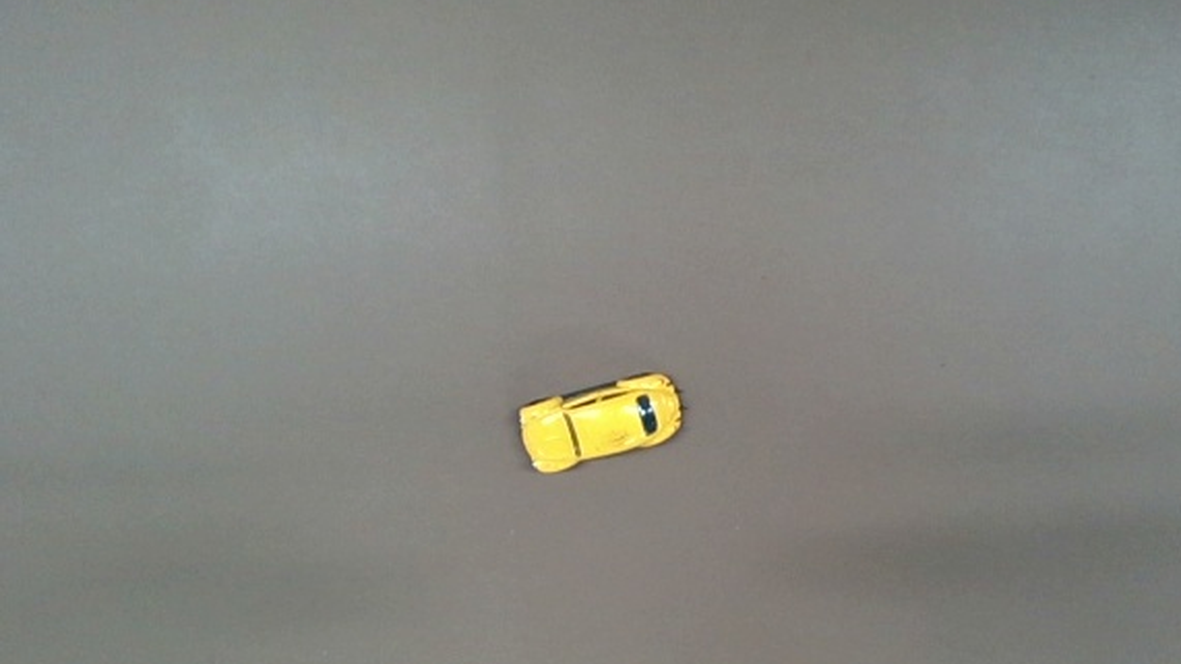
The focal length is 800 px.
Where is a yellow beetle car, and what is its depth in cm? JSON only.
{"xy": [627, 414], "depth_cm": 50.5}
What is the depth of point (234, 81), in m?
0.504
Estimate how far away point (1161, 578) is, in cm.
55.8
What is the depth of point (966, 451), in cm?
54.3
